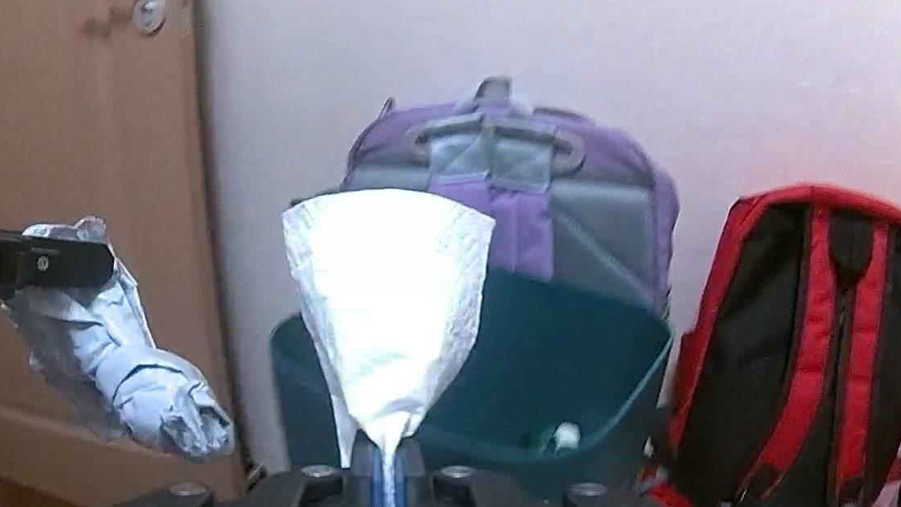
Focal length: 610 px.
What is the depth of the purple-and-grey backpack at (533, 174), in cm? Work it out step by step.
Actual size ≈ 14.4 cm
Endpoints: (491, 267), (563, 110)
Size in the image = √((563 - 491)² + (267 - 110)²) = 173 px
Distance = focal length · actual size / size in the image = 610 · 14.4 / 173 = 50.8 cm
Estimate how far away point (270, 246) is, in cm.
90.0
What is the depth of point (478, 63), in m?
0.663
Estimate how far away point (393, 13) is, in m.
0.686
